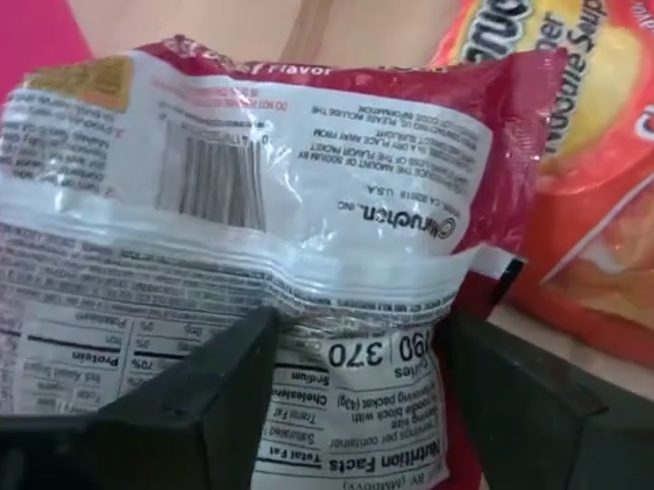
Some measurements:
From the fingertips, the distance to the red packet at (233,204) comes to 4 centimetres.
